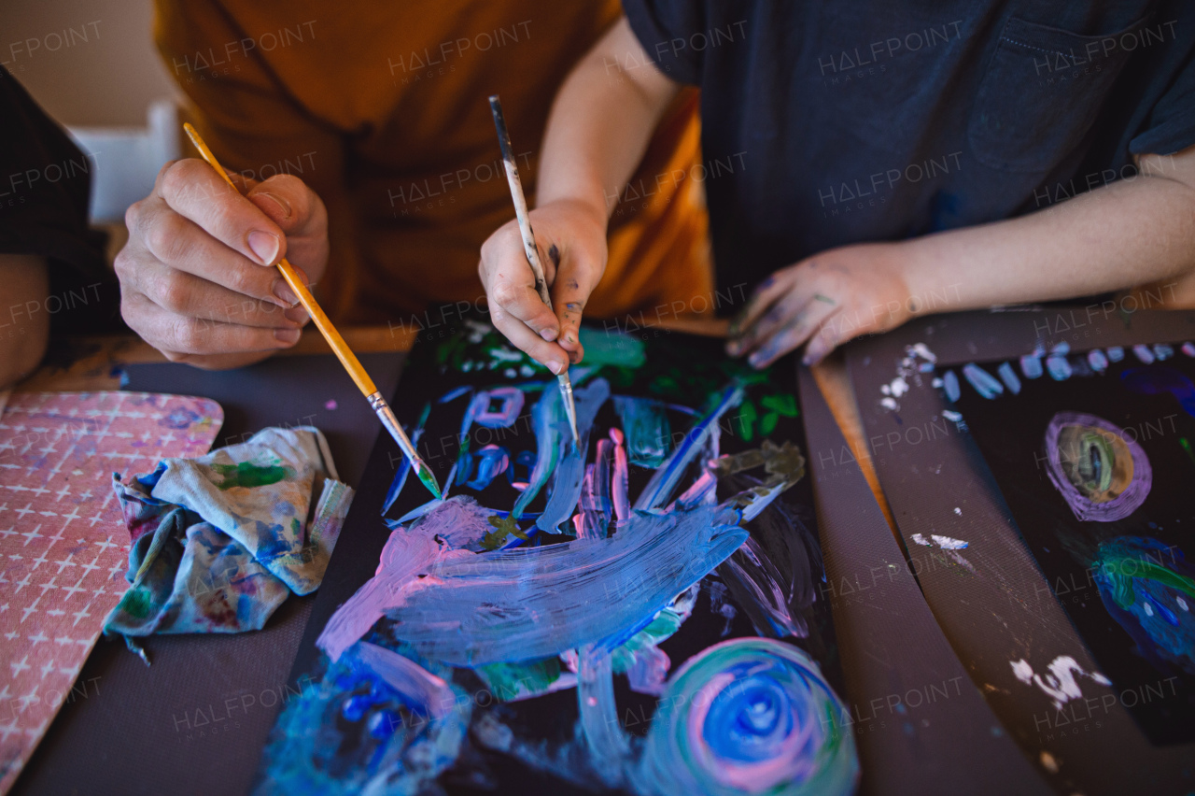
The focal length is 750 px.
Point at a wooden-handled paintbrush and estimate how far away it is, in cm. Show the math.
Location: (337, 347)
Opposite edges: (187, 124), (441, 493)
Apparent span = sqrt((441 - 187)^2 + (493 - 124)^2) = 448 px
True span ≈ 18.4 cm
Depth = focal length * true span / apparent span = 750 * 18.4 / 448 = 30.8 cm
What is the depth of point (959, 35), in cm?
35.6
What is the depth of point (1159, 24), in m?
0.344
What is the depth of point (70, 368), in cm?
35.7
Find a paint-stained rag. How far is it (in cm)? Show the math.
Location: (229, 534)
Opposite edges: (105, 623), (333, 465)
Apparent span = sqrt((333 - 105)^2 + (623 - 465)^2) = 277 px
True span ≈ 10.6 cm
Depth = focal length * true span / apparent span = 750 * 10.6 / 277 = 28.7 cm
